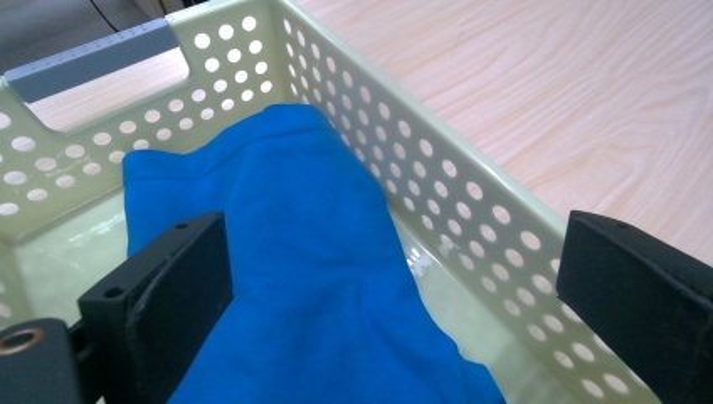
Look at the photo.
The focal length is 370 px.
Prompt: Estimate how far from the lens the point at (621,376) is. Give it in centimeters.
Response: 13.8 cm

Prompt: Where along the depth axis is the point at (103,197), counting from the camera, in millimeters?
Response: 229 mm

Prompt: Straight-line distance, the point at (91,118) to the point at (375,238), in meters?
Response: 0.172 m

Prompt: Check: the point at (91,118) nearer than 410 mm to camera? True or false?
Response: True

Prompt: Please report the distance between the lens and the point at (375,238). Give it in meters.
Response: 0.204 m

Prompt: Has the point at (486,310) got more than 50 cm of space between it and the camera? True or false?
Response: False

